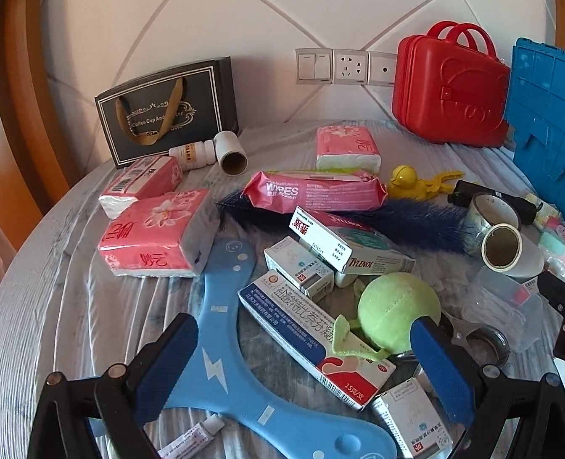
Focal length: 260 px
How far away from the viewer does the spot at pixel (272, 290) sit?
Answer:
Around 21.1cm.
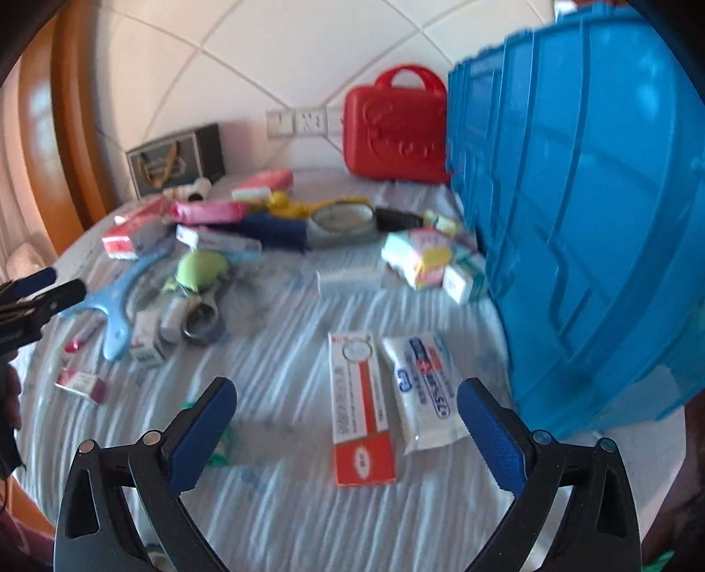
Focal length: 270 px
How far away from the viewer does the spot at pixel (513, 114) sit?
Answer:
Around 14.0cm.
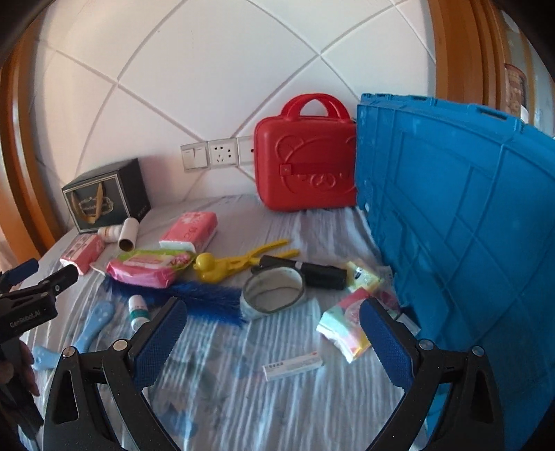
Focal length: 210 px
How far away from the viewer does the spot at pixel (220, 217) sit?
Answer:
Around 55.4cm.
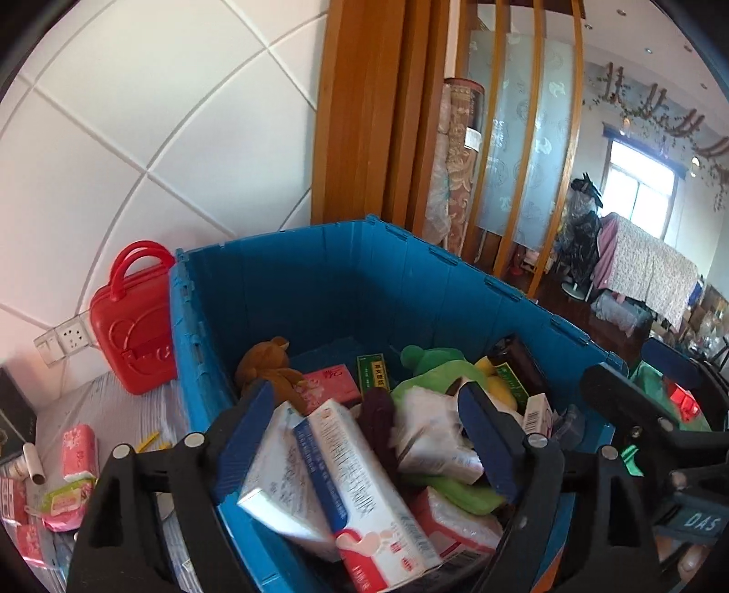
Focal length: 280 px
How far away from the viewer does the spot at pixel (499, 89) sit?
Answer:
Around 94.5cm.
